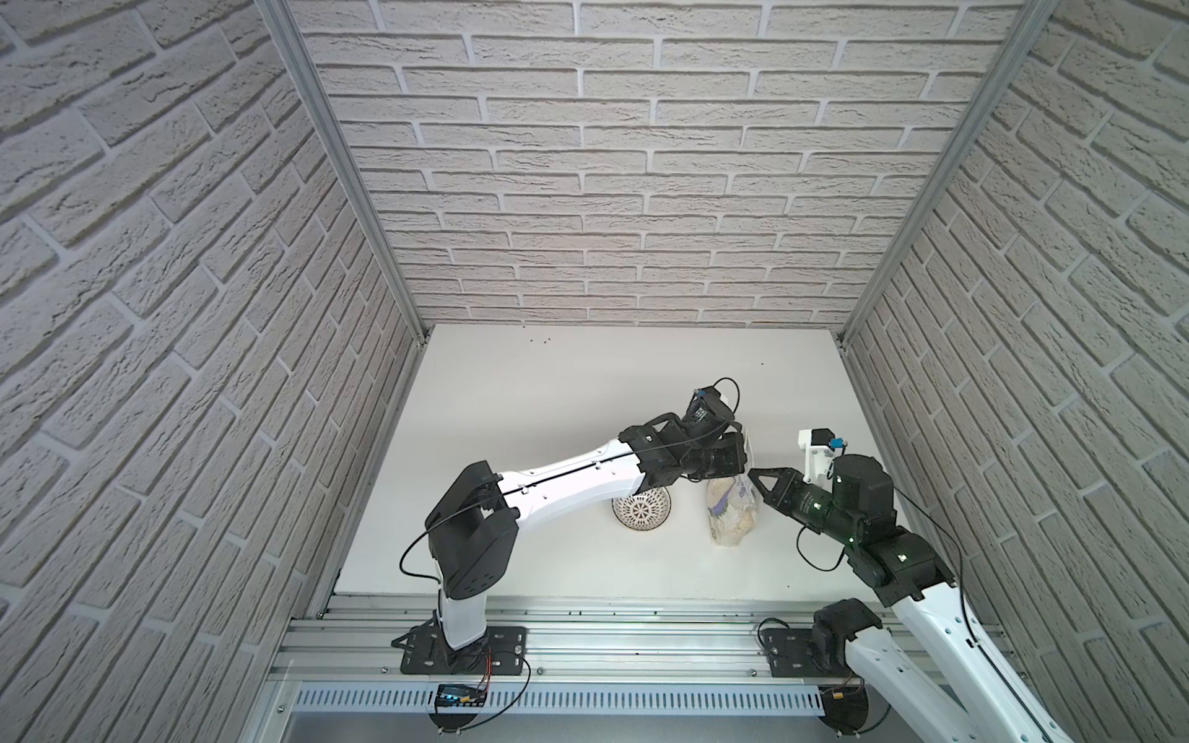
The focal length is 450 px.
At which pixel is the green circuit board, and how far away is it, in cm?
(461, 695), 72.5 cm
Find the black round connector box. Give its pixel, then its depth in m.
(843, 705), 0.708 m
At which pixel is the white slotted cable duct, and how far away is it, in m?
(382, 699), 0.710 m
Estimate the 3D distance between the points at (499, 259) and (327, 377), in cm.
45.2
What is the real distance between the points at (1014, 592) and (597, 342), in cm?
96.5
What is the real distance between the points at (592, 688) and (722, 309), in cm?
89.6
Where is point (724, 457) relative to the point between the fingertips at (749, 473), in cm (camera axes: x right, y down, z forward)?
-6.2, -4.0, -7.4
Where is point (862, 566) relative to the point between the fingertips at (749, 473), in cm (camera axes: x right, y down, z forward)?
6.8, 6.4, -22.2
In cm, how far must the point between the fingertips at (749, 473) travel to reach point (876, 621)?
26.7
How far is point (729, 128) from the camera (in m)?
0.856
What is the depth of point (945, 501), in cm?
89.9
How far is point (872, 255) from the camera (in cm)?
107.3
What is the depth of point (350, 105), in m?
0.828
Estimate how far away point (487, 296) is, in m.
1.167
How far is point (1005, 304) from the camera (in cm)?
76.4
